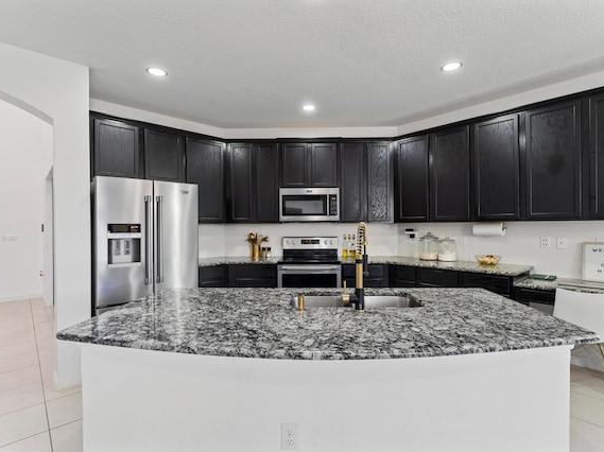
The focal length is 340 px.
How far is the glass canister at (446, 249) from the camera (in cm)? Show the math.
Edges: (447, 237), (447, 262)
Physical span ≈ 30.0 cm
Apparent span = 262 − 237 = 25 px
Distance from the camera = focal length × physical span / apparent span = 340 × 30.0 / 25 = 408.0 cm
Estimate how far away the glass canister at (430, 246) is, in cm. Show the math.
Edges: (428, 232), (428, 261)
Physical span ≈ 36.6 cm
Apparent span = 261 − 232 = 29 px
Distance from the camera = focal length × physical span / apparent span = 340 × 36.6 / 29 = 429.1 cm
